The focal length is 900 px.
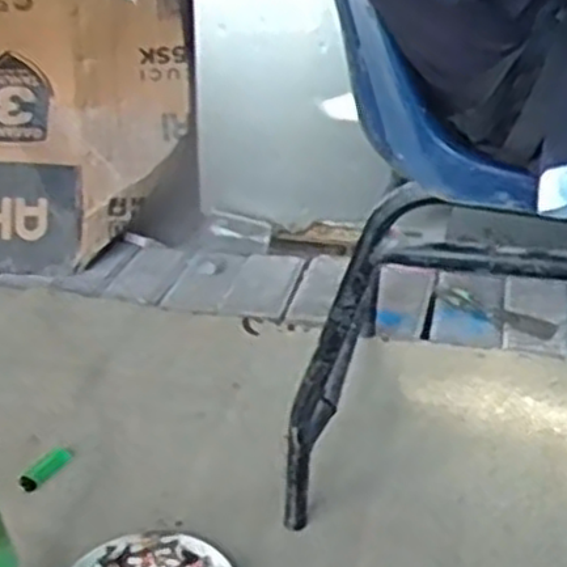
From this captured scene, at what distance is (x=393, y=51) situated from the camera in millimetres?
755

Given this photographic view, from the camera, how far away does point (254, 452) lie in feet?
3.914

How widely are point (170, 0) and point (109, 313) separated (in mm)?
572

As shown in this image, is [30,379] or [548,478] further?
[30,379]

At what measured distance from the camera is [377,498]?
1.102 metres

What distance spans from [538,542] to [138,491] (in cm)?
47.8

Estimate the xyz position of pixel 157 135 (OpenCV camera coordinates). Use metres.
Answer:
(-0.233, -0.274, 1.651)

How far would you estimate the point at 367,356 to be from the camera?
4.595ft

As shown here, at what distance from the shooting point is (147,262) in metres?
1.693

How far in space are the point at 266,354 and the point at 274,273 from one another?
28.9 centimetres

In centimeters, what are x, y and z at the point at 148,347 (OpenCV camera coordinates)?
(-20.8, 9.9, 138.7)

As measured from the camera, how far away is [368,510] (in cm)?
108.5

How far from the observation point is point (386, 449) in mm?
1188

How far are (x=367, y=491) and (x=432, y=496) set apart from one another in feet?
0.262

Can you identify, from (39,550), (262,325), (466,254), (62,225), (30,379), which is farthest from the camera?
(62,225)

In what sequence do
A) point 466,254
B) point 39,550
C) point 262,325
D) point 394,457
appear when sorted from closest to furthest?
point 466,254 → point 39,550 → point 394,457 → point 262,325

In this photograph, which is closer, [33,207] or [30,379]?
[30,379]

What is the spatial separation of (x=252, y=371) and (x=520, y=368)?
394 millimetres

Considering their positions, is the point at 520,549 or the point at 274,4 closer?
the point at 520,549

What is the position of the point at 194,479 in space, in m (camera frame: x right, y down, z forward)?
(-0.112, 0.246, 1.139)

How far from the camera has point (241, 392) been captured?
51.34 inches

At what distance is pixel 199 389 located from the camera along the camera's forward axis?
131.4cm

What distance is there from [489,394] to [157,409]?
0.469 meters
